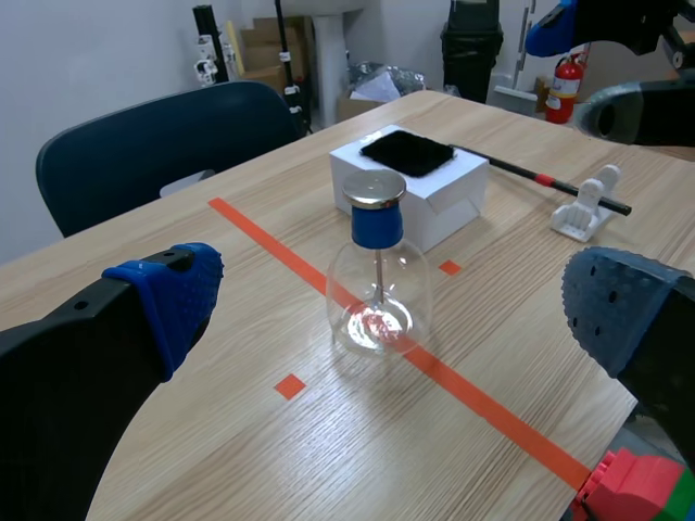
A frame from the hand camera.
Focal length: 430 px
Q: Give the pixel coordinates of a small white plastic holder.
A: x=584, y=204
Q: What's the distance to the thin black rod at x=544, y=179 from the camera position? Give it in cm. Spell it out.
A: Fifty-five centimetres
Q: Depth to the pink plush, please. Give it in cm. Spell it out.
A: Pink plush not visible
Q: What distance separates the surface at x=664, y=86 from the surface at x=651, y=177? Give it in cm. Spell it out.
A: Forty-nine centimetres
